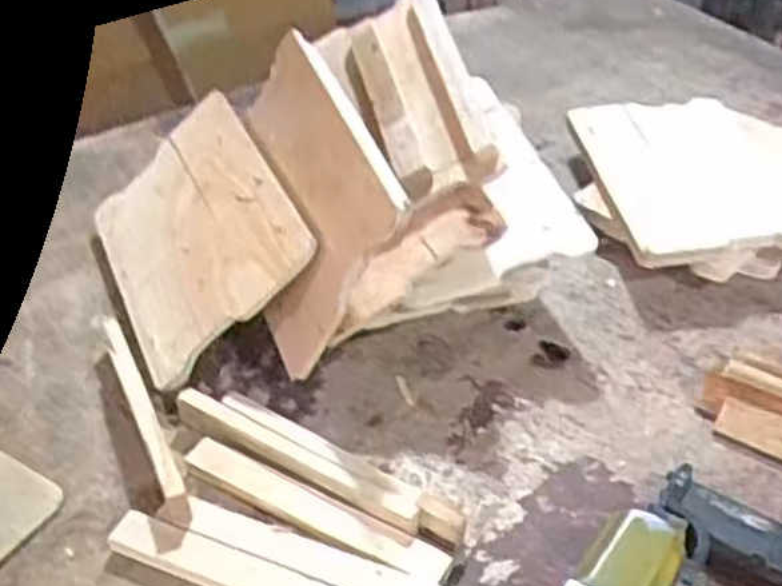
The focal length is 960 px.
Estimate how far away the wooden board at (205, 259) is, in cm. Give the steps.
Endpoints: (218, 92), (160, 390)
Actual size: about 29.5 cm
Apparent size = sqrt((218 - 160)^2 + (390 - 92)^2) = 304 px
Distance = focal length * actual size / apparent size = 960 * 29.5 / 304 = 93.2 cm
